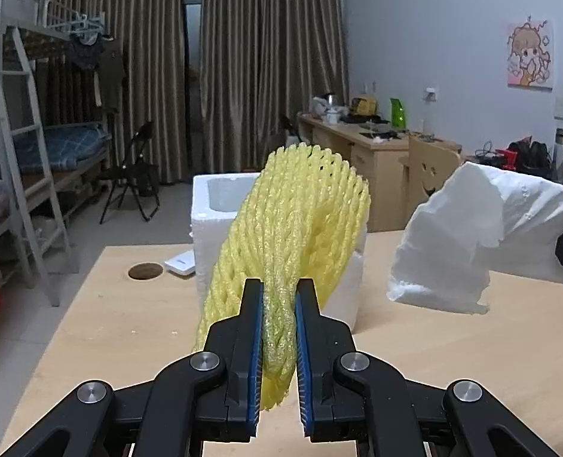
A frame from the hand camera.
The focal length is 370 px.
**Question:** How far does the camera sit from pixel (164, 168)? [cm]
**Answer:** The depth is 365 cm.

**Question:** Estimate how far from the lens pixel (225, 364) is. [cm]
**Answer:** About 9 cm.

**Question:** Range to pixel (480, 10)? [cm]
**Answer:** About 146 cm from the camera.

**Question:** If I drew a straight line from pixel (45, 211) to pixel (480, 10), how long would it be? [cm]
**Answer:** I get 296 cm.

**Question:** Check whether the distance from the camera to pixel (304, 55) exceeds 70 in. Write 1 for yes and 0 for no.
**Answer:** 1

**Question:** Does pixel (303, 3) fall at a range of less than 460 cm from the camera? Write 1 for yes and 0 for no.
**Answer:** 1

